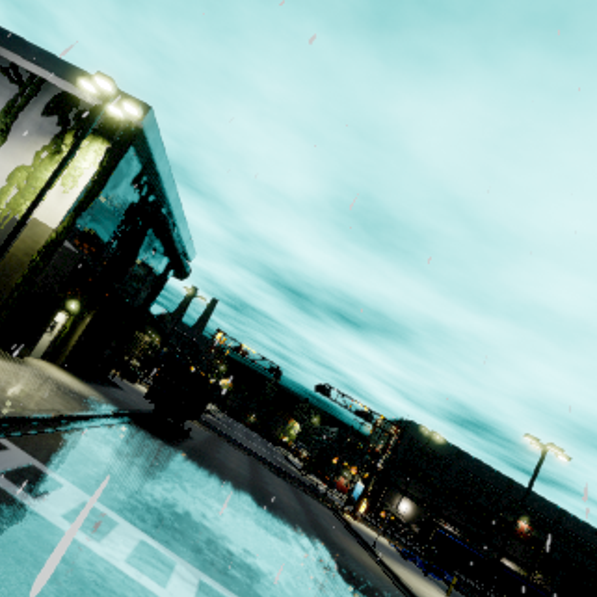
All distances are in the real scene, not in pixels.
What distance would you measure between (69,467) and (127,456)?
5.87m

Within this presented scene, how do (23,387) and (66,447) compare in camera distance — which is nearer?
(66,447)

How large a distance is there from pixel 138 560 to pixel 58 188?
1430 centimetres

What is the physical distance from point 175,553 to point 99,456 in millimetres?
5308

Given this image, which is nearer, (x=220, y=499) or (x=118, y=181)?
(x=220, y=499)

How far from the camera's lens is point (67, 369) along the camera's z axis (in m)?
30.9

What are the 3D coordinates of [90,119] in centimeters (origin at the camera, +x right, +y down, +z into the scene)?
(-723, -615, 1919)

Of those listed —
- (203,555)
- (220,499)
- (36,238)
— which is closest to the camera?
(203,555)

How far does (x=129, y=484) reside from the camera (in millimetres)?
16162

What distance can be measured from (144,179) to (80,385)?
10.3m

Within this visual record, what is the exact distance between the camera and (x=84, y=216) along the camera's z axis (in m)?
23.4

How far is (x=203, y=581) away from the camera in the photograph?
1235cm

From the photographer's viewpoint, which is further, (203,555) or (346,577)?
(346,577)

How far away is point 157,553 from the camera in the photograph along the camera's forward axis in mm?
12129

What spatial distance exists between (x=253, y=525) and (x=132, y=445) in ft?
17.3

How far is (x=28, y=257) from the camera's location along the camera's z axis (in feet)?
65.9

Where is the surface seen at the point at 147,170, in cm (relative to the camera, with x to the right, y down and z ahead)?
(-706, -594, 2626)

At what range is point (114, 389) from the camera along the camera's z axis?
3568 centimetres

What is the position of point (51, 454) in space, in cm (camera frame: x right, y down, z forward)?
(-602, 372, 1403)

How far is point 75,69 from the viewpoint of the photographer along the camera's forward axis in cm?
2098

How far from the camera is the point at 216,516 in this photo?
19.6 metres

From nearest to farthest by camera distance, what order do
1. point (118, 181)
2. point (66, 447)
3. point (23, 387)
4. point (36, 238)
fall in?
point (66, 447) < point (23, 387) < point (36, 238) < point (118, 181)

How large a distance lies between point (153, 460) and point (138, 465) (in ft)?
9.22
